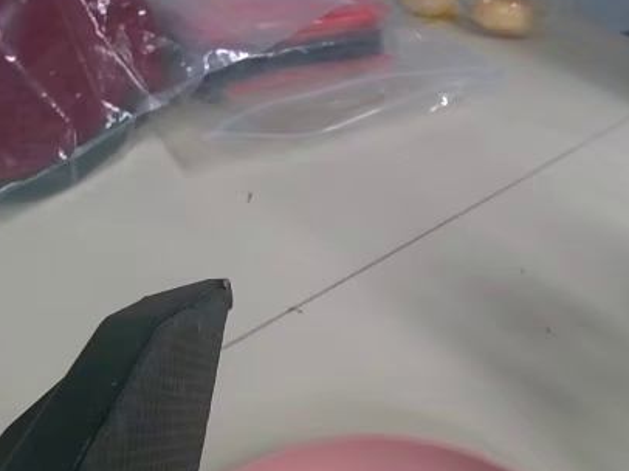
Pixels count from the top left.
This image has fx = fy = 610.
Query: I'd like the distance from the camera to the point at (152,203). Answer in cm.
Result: 39.5 cm.
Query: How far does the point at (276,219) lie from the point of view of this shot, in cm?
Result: Roughly 38.5 cm from the viewpoint.
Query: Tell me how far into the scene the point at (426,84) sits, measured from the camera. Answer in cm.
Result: Roughly 52.0 cm.
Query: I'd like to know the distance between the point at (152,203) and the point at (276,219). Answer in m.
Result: Looks like 0.078 m.
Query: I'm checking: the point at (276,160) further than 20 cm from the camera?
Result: Yes
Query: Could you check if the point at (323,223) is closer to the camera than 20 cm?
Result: No
